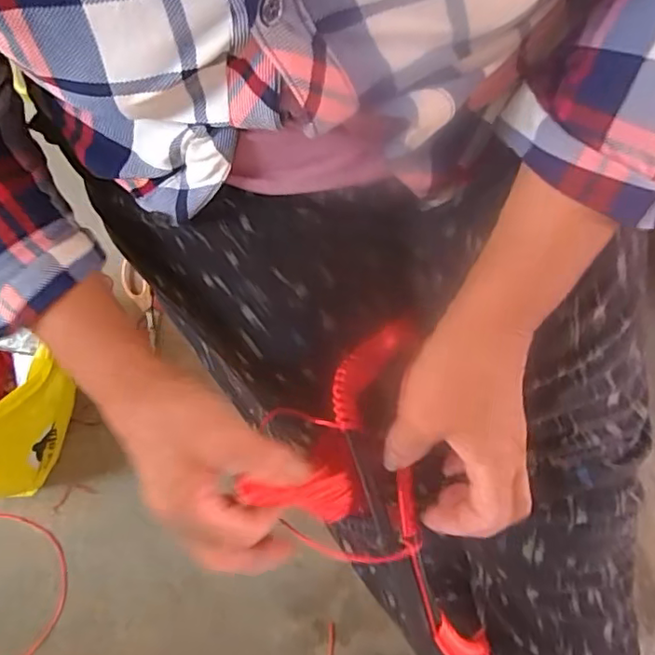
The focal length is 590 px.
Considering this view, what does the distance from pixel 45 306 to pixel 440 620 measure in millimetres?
337

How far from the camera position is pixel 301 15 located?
24.9 cm

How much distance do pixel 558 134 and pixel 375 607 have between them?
1.872 feet

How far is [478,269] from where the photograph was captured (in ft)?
1.160

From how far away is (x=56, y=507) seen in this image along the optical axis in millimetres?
687

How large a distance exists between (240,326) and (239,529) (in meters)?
0.129

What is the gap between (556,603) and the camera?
1.497 feet

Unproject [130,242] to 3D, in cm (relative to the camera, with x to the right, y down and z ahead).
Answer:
(-14.5, -6.2, 40.9)

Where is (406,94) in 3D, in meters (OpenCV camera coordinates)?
(0.036, -0.116, 0.297)

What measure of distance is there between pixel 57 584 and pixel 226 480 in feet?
1.616

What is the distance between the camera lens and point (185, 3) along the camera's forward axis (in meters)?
0.233

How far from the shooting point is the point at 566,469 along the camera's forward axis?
0.422 metres

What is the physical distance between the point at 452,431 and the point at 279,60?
0.212 metres

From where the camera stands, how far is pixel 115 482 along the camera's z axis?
0.714 meters

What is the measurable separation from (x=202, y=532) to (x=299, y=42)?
280 millimetres

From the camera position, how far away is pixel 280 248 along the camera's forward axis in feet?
1.225

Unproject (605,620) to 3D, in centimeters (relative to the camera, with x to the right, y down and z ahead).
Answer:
(19.8, 21.5, 46.6)

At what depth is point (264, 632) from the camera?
69.8 centimetres
